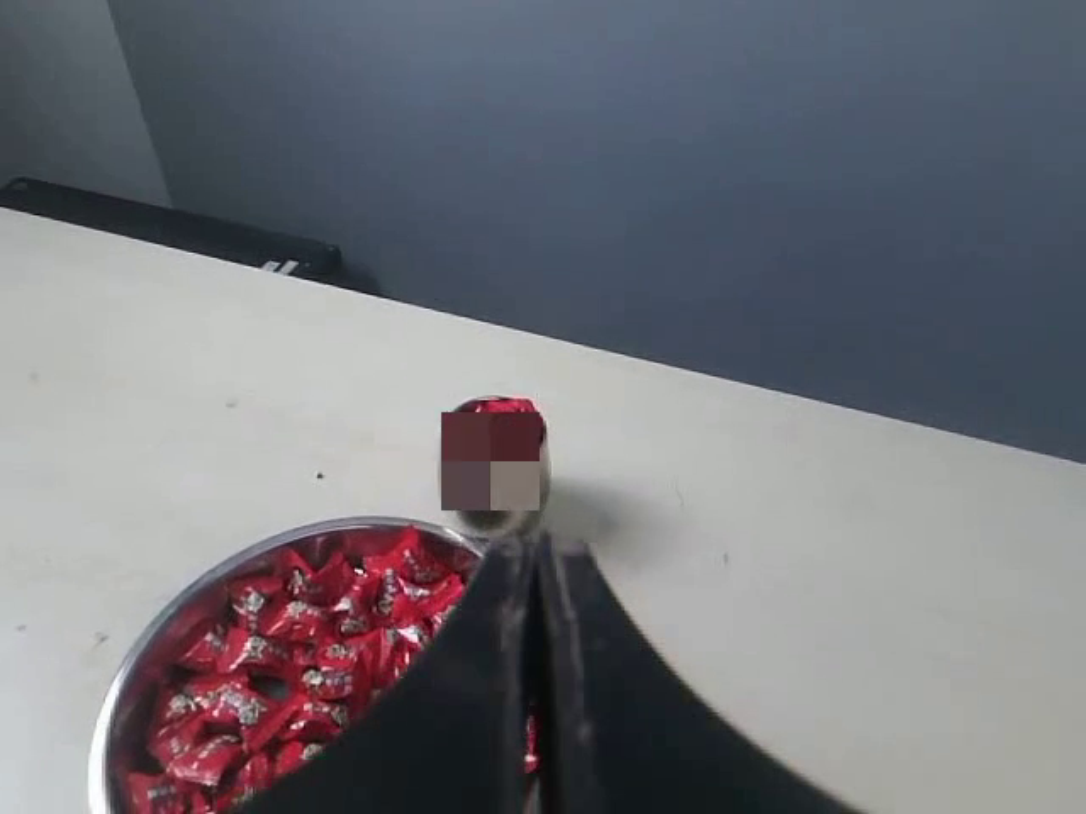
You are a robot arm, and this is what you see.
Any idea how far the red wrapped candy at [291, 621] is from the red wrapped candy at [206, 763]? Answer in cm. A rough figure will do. about 10 cm
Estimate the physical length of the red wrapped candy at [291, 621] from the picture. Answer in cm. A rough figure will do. about 4 cm
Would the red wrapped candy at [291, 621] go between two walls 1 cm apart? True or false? false
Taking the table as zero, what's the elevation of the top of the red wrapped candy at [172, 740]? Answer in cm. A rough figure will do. about 3 cm
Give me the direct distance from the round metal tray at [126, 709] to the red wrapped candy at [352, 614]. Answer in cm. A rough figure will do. about 12 cm
